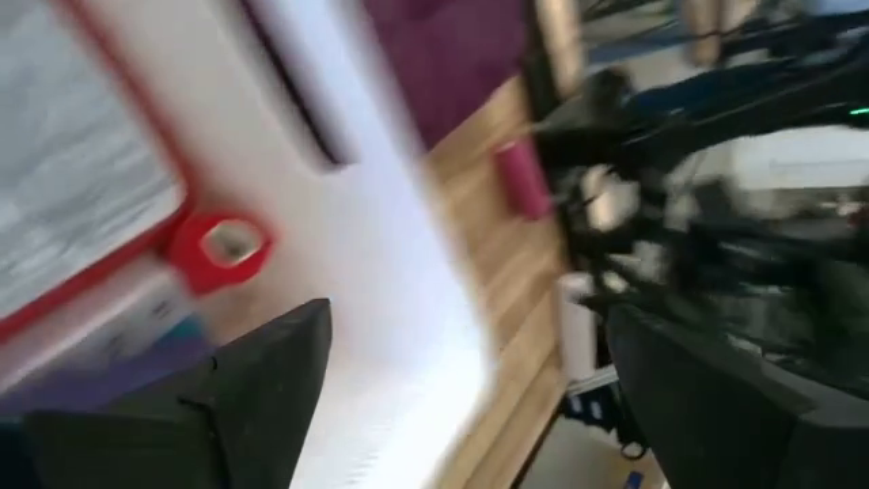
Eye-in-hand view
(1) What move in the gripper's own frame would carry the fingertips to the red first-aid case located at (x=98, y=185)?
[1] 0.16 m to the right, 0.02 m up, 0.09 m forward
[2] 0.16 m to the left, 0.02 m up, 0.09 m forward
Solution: 2
